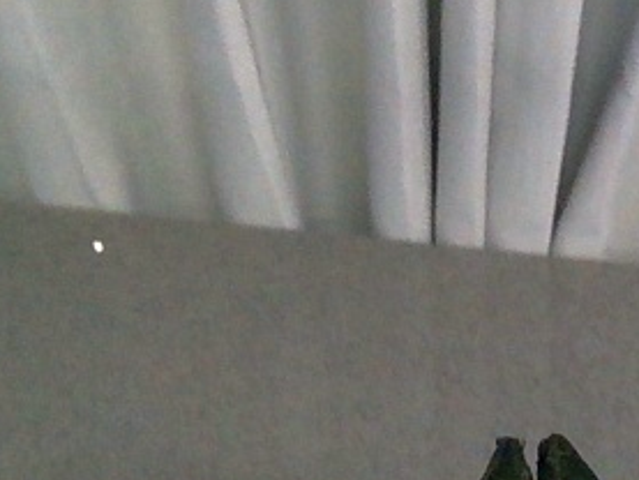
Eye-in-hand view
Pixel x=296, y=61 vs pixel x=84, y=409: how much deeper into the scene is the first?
Roughly 7.4 cm.
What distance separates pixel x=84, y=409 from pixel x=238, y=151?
Roughly 18.1 cm.
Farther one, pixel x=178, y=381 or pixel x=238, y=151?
Pixel x=238, y=151.
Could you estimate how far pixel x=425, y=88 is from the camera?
Roughly 49.3 cm.
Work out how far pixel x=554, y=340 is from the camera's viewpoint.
Roughly 46.0 cm.
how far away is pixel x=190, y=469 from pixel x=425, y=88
Roughly 22.8 cm.
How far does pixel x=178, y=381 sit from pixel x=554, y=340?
Roughly 19.0 cm.
